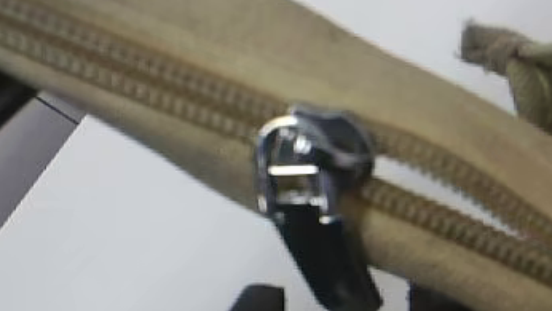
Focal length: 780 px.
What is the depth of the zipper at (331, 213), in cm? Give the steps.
Actual span: about 2.1 cm
Edges: (305, 273), (373, 121)
Apparent span = sqrt((373 - 305)^2 + (273 - 121)^2) = 167 px
Depth = focal length * actual span / apparent span = 780 * 2.1 / 167 = 9.8 cm
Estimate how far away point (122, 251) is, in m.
0.448
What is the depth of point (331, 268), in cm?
9.8
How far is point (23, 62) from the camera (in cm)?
9.3
